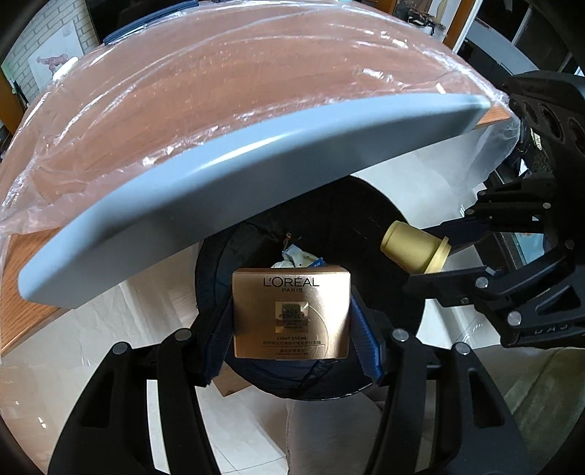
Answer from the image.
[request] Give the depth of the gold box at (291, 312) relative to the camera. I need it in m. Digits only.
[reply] 0.101
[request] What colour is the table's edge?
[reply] Light blue-grey
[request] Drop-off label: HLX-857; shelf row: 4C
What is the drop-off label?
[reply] The drop-off label is HLX-857.
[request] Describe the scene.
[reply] A black gripper holds a shiny box above an open, dark round container on a pale tiled floor. Beside it is a table covered with clear plastic, and another black gripper reaches in from the right with a small yellowish cylinder near its tip.
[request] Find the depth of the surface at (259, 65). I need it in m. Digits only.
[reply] 0.104
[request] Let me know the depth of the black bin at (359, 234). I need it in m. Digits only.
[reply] 0.295
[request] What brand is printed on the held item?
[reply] The held item has L'ORÉAL PARIS printed on it.
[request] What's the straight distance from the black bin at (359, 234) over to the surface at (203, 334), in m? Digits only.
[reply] 0.257
